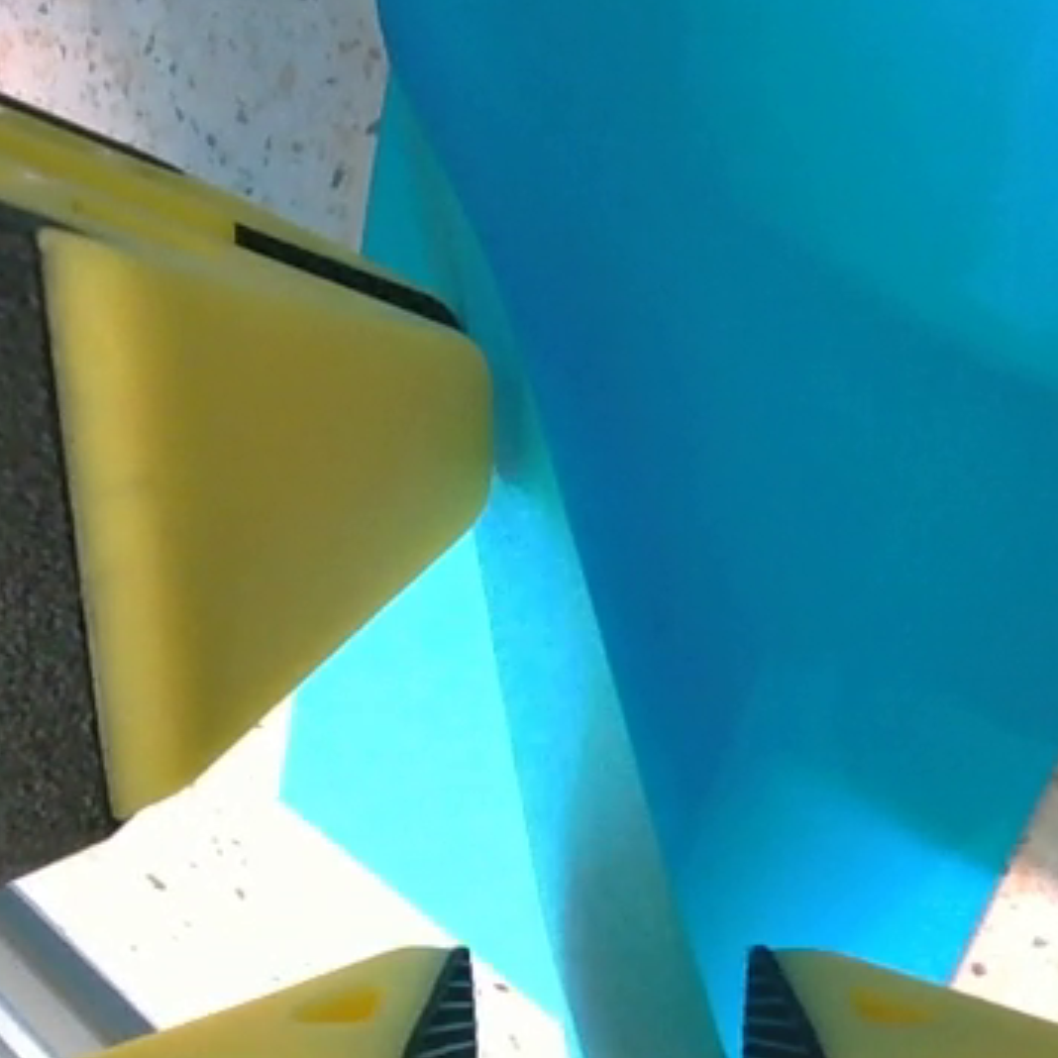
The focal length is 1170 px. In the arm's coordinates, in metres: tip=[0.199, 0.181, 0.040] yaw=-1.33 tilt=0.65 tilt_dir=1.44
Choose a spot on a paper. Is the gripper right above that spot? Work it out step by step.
Paper: pixel (887, 322)
Going straight down, the gripper lands at: (805, 836)
Error right in the picture ≈ 0.007 m
Error up in the picture ≈ 0.053 m
Picture right, in the arm's axes = (cos(yaw), sin(yaw)) = (cos(-1.33), sin(-1.33)) = (0.238, -0.971)
Picture up, in the arm's axes = (-sin(yaw), cos(yaw)) = (0.971, 0.238)
Move = error right * picture right + error up * picture up = 0.007 * (0.238, -0.971) + 0.053 * (0.971, 0.238) = (0.053, 0.006) m
New position = tip + move = (0.199, 0.181) + (0.053, 0.006) = (0.252, 0.187) m
Distance to move = sqrt(0.053^2 + 0.006^2) = 0.053 m
Lined up (within 0.02 m)? 0.053 >= 0.02, so no
